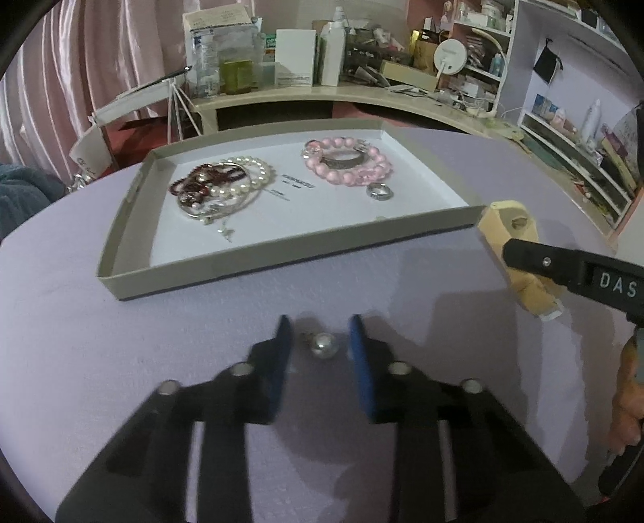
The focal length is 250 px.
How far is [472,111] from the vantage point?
0.619 m

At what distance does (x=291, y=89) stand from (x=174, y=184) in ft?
1.748

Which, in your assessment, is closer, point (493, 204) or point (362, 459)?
point (362, 459)

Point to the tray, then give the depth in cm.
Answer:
(250, 258), 13.9 cm

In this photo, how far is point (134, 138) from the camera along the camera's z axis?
1.472 feet

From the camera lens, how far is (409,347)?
125 mm

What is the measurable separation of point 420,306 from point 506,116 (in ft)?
3.091

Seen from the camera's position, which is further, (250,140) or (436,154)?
(436,154)

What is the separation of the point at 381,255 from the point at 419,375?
0.103 metres

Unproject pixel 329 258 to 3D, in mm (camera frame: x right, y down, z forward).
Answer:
(5, -3, 161)

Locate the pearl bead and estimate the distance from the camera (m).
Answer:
[324,346], 0.119 m

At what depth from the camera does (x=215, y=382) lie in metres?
0.069

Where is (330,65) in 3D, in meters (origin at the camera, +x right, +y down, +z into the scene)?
(0.027, -0.580, 0.557)

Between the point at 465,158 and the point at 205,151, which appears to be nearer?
the point at 205,151

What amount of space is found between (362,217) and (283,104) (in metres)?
0.586

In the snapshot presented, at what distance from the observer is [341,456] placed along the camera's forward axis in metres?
0.088

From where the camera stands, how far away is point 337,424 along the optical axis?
0.324 ft

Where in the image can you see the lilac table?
[101,354]

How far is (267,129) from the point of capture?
25.4 cm

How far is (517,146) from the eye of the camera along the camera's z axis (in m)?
0.500
